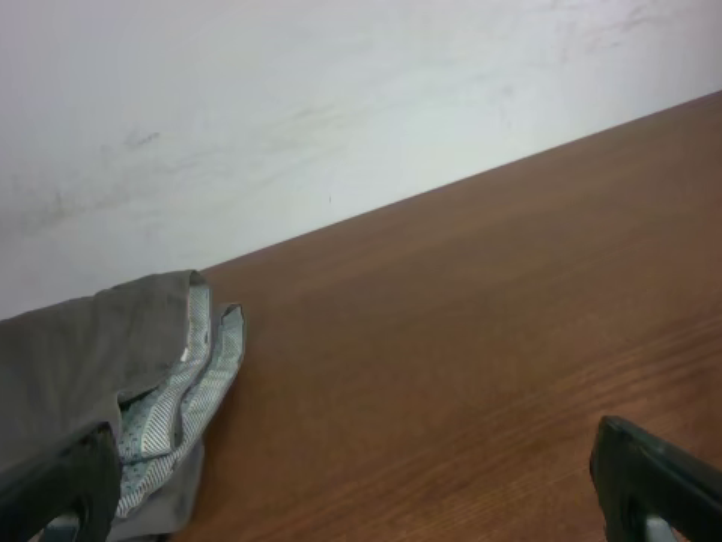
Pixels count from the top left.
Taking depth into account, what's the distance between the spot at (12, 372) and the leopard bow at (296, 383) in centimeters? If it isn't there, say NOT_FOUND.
NOT_FOUND
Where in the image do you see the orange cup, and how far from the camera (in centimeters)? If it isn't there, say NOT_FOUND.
NOT_FOUND
